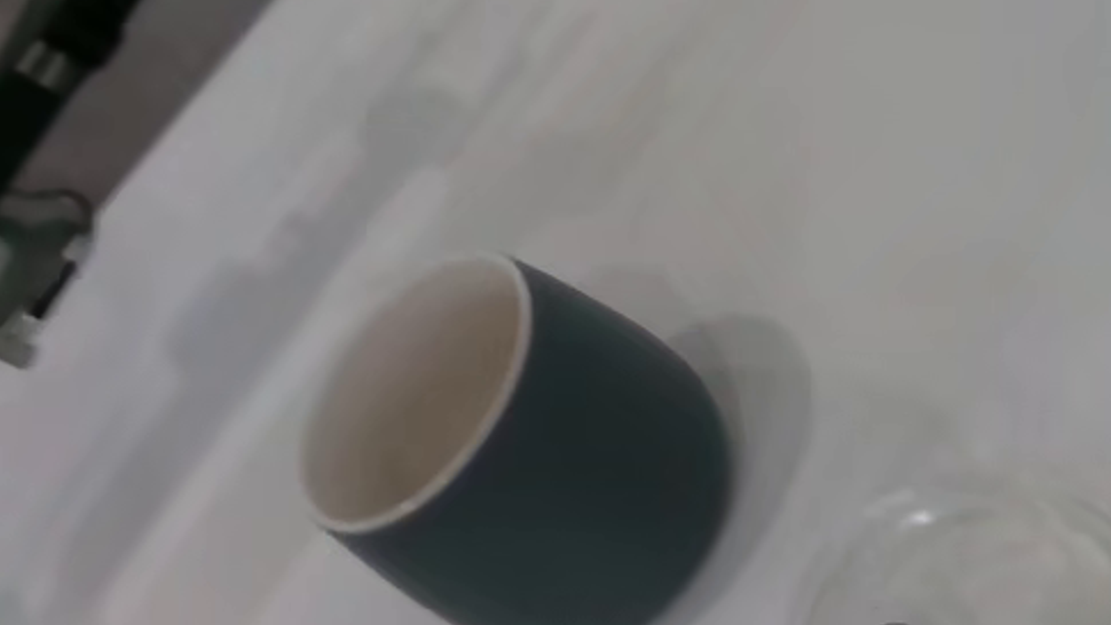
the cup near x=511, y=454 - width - 4.3 inches
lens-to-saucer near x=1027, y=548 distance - 12.1 inches
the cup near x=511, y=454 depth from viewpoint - 12.4 inches
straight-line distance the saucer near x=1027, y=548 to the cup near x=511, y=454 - 4.6 inches
